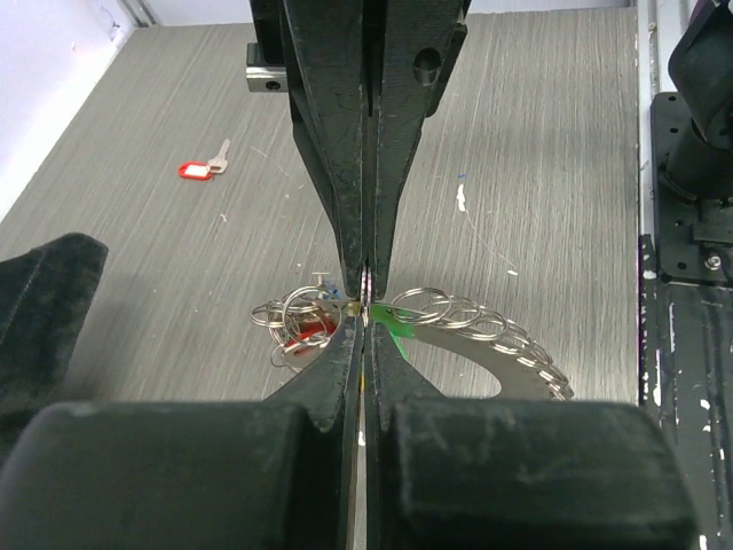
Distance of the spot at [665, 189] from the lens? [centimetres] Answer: 37.6 centimetres.
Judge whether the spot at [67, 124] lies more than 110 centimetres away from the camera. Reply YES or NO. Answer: NO.
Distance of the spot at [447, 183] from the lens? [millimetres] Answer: 439 millimetres.
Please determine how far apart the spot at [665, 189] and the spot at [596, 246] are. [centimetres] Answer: 7.7 centimetres.
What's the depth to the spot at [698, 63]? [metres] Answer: 0.289 metres.
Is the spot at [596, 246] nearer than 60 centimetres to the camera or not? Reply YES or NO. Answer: YES.
